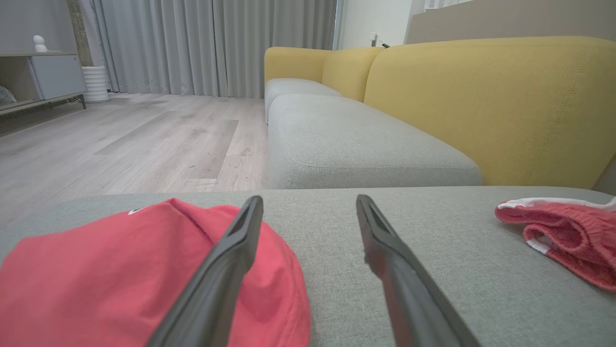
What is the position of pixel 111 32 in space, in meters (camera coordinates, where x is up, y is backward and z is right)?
(1.834, -2.694, -2.377)

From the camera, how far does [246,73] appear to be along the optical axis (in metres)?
3.205

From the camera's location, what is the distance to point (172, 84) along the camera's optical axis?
3.083 metres

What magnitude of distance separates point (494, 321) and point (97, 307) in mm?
258

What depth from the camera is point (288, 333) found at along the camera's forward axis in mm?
137

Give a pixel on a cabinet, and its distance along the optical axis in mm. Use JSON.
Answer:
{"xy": [52, 72], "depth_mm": 1718}

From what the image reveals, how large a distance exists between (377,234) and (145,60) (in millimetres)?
3856

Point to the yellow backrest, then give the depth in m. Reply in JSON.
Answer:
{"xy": [481, 106], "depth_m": 0.699}

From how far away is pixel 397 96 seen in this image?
115.0cm

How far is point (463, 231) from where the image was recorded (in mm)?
268

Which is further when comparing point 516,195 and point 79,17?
point 79,17

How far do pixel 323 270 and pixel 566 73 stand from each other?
2.387ft

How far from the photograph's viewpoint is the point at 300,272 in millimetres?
188

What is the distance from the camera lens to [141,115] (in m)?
2.044

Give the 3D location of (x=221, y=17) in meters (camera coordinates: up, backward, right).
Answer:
(2.072, -2.860, -1.083)

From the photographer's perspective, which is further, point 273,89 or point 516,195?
point 273,89

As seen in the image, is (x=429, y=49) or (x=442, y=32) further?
(x=442, y=32)

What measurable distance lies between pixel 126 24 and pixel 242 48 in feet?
4.505

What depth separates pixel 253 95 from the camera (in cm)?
334.5
